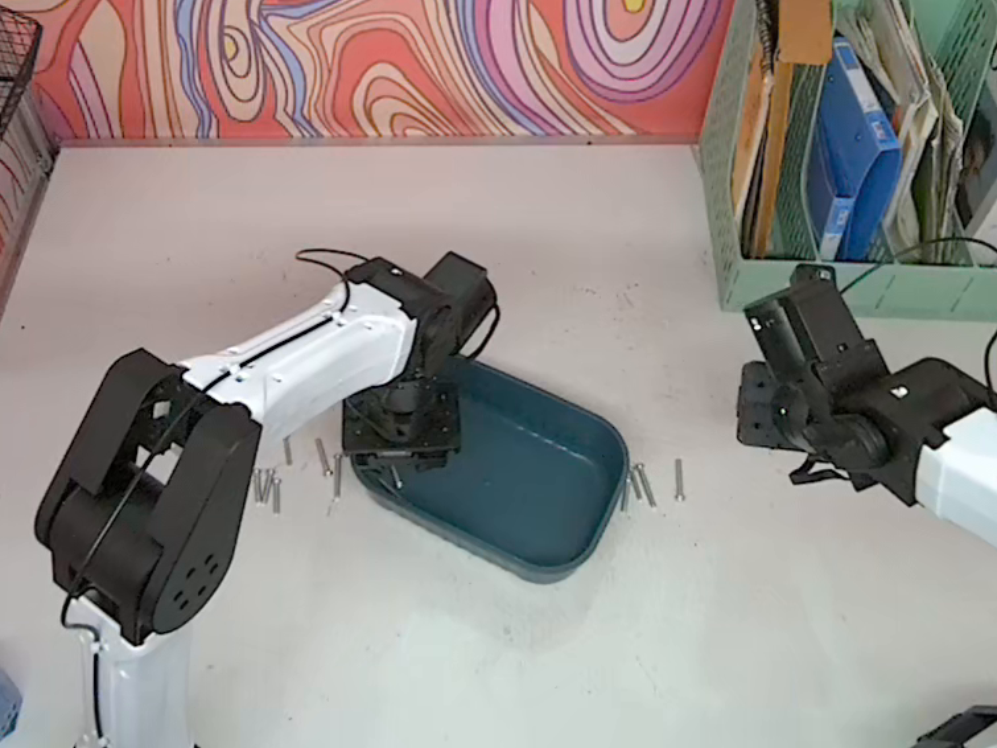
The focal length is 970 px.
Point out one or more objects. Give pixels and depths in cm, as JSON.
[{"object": "blue binder in organizer", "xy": [857, 189], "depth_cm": 95.5}]
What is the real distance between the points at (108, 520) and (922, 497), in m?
0.457
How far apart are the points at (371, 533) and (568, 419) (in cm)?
21.4
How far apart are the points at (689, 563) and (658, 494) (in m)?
0.069
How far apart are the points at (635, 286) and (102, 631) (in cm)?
69.8
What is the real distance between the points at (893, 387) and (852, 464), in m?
0.054
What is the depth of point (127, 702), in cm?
57.1
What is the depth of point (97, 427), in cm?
52.2
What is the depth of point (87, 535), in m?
0.511
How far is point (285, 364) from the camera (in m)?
0.568
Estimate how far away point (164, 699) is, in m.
0.598
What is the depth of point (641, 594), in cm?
87.5
